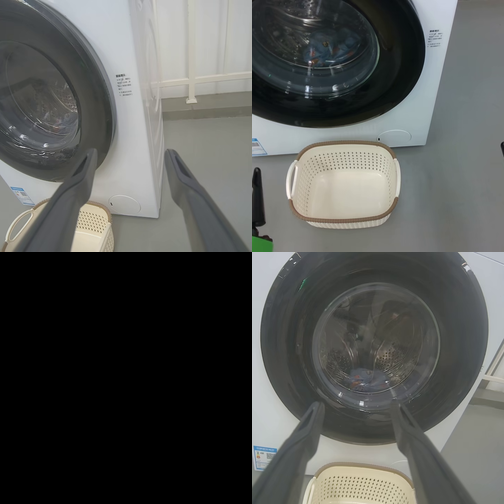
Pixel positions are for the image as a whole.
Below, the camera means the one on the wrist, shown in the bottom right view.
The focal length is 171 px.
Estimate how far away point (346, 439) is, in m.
0.458
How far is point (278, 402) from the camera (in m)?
0.432
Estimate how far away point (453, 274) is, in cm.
29.8
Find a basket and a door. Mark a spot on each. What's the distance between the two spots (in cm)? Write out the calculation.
Basket: at (362, 483), depth ≈ 53.5 cm
Door: at (460, 340), depth ≈ 36.9 cm
Difference in the image plane ≈ 46.0 cm
Depth difference = 53.5 - 36.9 = 16.6 cm
Total distance = √(difference in the image plane² + depth difference²) = √(46.0² + 16.6²) = 48.9 cm
